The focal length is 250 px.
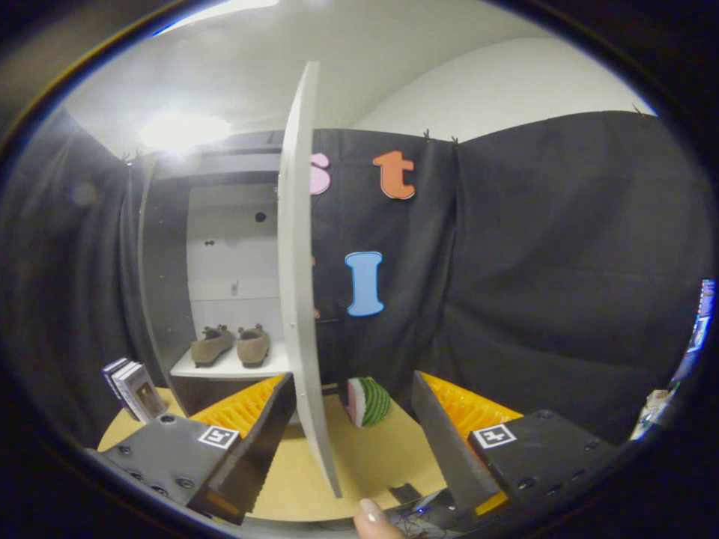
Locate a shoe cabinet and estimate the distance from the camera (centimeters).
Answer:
[230,248], 70.4 centimeters

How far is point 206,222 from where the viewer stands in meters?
0.671

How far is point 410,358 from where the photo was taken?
1056 mm

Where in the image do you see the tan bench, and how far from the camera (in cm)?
(371, 457), 49.5 cm

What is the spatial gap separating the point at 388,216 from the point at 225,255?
656 mm

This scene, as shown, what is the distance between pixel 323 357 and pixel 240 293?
0.499 meters

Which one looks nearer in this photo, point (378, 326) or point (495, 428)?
point (495, 428)

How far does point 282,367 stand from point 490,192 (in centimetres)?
94.9

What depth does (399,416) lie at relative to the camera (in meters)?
0.700

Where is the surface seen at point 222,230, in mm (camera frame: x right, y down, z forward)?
(-437, -146, 693)

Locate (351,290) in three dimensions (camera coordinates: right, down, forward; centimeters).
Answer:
(-3.2, 9.6, 99.9)

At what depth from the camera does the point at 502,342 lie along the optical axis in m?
0.724

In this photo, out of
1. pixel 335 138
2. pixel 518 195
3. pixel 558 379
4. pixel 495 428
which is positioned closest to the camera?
pixel 495 428

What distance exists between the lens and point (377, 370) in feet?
3.393

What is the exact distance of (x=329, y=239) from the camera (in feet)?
3.228

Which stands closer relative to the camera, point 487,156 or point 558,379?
point 558,379

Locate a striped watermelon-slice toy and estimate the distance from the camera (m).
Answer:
(368, 401), 0.664 m

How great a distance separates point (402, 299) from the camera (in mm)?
1022

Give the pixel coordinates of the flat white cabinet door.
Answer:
[297,284]

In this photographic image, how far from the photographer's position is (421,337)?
3.457 ft

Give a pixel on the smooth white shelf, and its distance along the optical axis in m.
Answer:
(206, 368), 0.458 m

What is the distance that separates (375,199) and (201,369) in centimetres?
93.2
